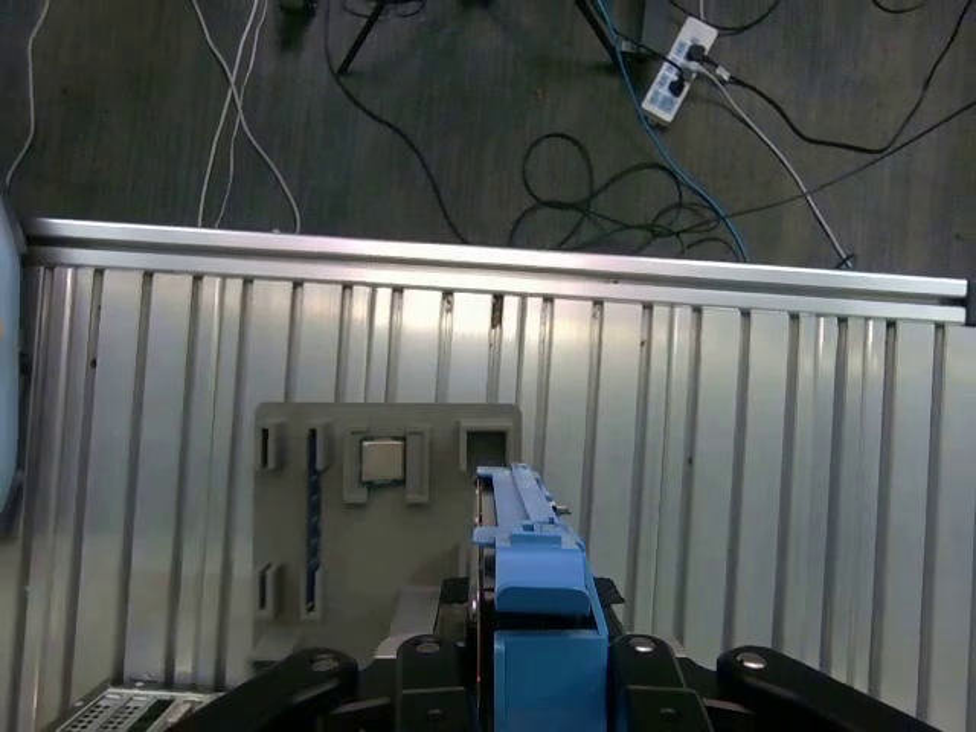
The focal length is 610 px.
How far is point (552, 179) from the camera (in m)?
1.340
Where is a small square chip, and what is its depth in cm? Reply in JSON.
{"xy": [382, 458], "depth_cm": 45.9}
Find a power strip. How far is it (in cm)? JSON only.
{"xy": [671, 69], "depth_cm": 131.8}
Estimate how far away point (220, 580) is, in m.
0.474
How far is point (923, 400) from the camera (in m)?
0.482
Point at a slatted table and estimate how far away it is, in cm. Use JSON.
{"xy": [764, 458], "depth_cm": 48.1}
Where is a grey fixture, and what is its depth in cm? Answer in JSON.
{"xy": [382, 520], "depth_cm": 46.6}
